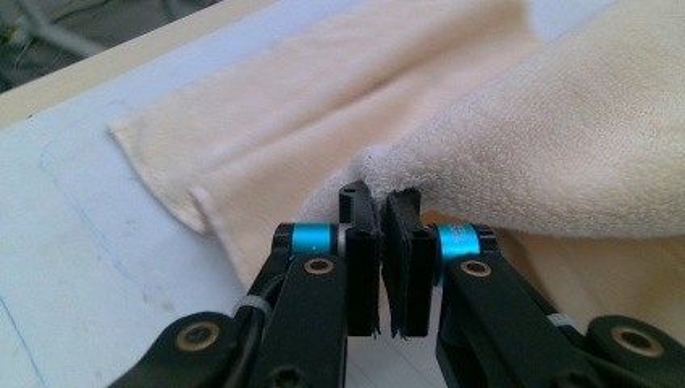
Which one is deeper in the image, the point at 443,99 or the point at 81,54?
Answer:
point at 81,54
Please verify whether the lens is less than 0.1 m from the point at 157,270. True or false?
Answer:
False
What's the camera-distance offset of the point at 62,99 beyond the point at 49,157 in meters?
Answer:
0.042
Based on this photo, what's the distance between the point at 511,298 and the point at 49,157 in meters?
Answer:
0.307
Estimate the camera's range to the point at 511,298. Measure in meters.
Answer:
0.063
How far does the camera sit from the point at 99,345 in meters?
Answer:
0.177
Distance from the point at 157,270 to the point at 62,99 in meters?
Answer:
0.199
